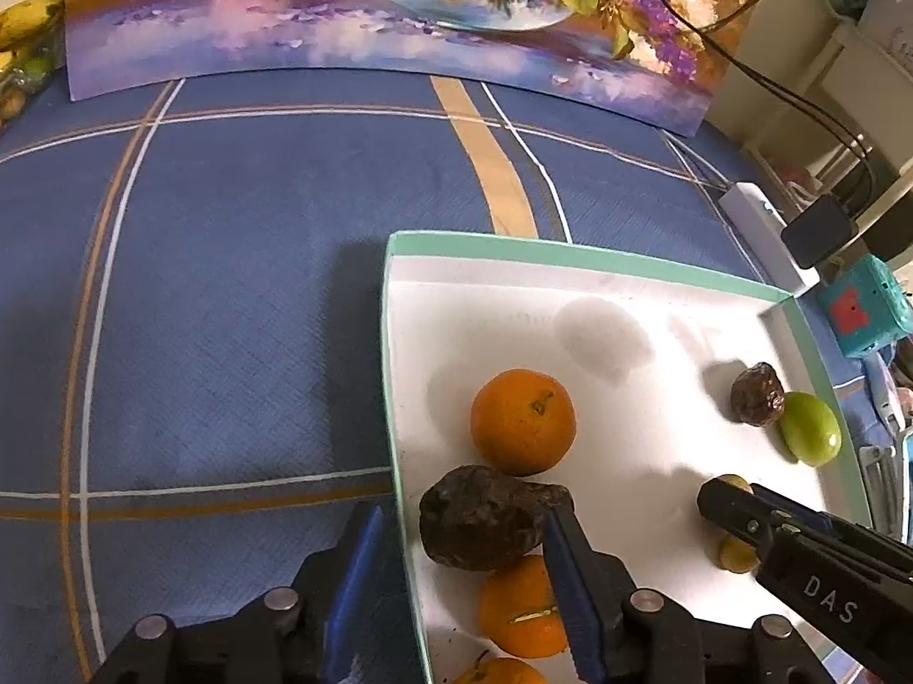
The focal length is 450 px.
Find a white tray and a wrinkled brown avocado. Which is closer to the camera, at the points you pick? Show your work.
White tray: pixel (648, 343), depth ≈ 22.3 cm
Wrinkled brown avocado: pixel (481, 519), depth ≈ 12.8 cm
Compare the depths: 12.8 < 22.3
Closer to the camera: wrinkled brown avocado
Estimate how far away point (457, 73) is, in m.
0.290
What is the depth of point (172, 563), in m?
0.124
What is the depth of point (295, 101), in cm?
23.0
